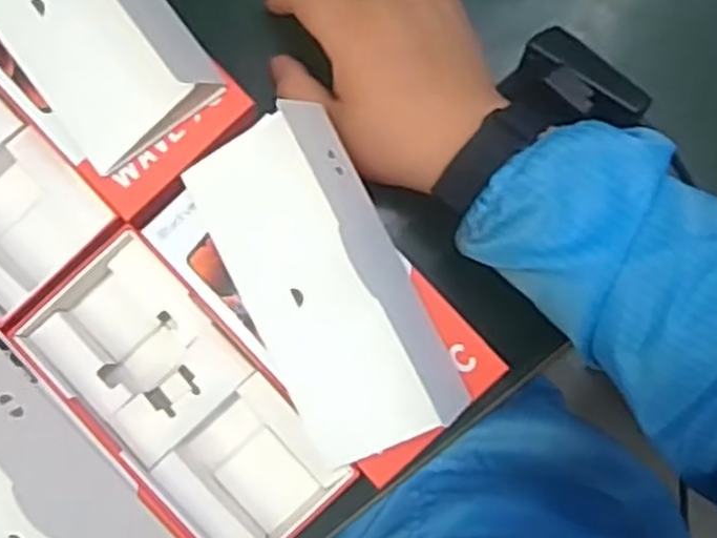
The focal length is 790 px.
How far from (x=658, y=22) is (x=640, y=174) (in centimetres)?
21.5

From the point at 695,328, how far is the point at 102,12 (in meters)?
0.308

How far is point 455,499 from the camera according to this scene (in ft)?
1.660

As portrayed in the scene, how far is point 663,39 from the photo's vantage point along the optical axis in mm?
560

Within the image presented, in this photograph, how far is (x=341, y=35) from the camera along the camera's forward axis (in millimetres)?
426

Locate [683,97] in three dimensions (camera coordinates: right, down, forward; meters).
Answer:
(0.201, -0.106, 0.542)

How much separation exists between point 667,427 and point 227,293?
22.4 cm

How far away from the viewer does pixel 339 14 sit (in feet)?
1.403

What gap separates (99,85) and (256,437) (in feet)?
0.674

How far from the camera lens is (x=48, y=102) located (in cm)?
39.8

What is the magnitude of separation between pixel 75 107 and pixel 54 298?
9.9 centimetres

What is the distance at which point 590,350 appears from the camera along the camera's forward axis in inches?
16.48

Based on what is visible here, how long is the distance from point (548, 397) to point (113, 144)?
1.212ft

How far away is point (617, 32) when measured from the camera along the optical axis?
1.842 feet

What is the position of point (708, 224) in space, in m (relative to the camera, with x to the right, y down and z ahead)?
(0.159, -0.019, 0.393)

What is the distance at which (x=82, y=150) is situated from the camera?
0.399 meters

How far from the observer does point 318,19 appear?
429mm

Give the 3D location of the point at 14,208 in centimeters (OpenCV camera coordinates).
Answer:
(-20.0, -3.4, 44.3)
